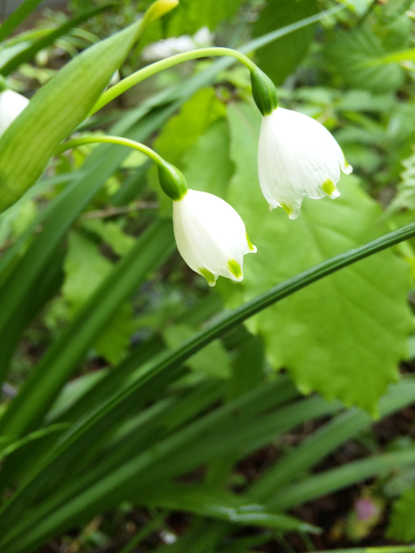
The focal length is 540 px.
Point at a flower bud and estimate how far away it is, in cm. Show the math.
Position in the image: (211, 236)
Edge pixels: (185, 195), (237, 280)
Span in the image = √((237 - 185)² + (280 - 195)²) = 100 px
Actual span ≈ 1.7 cm
Depth = focal length · actual span / span in the image = 540 · 1.7 / 100 = 9.2 cm
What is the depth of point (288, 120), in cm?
9.4
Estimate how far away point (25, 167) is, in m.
0.085
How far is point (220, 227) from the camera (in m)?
0.092
